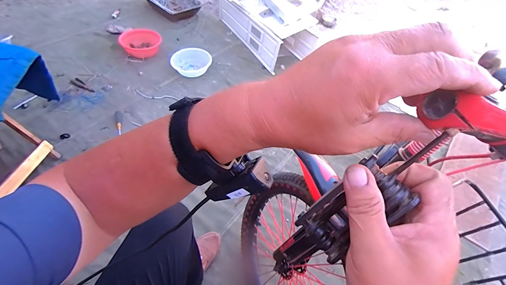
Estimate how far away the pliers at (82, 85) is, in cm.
161.5
